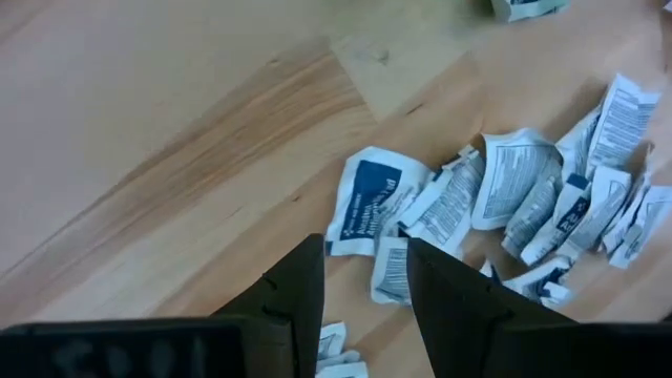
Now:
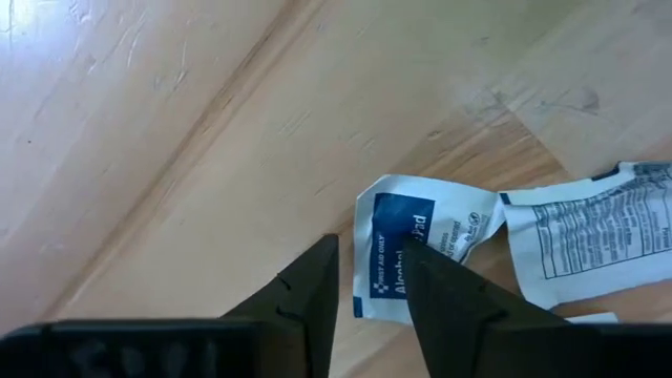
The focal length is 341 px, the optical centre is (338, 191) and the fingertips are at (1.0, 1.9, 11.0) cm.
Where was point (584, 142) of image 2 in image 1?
[379, 84]
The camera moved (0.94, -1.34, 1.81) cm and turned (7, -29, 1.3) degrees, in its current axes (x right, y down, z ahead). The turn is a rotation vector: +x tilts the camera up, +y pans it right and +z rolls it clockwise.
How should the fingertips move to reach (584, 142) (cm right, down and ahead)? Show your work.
In image 1: (379, 84)
Lens distortion: small
With the camera's turn undone = (379, 84) rotated by (-7, 29, -1.3) degrees = (576, 108)
Shift in y = 108 − 142 = -34 px
Pixels from centre = 108 − 191 = -83 px
Depth = (focal length × move down − pixels from centre × move ahead) / shift = (341 × (-1.34) − (-83) × 1.81) / (-34) = (-456.94 − (-150.23)) / (-34) = -306.71 / (-34) = 9.0 cm
Right of the camera = (x − centre x) × depth / focal length = (584 − 338) × 9.0 / 341 = 6.5 cm
Down from the camera = (y − centre y) × depth / focal length = (142 − 191) × 9.0 / 341 = -1.3 cm
Offset = (right, down, depth) − fingertips = (6.5, -1.3, 9.0) − (1.0, 1.9, 11.0) = (5.5, -3.2, -2.0) cm
Would closing now pinch that exact spot? no
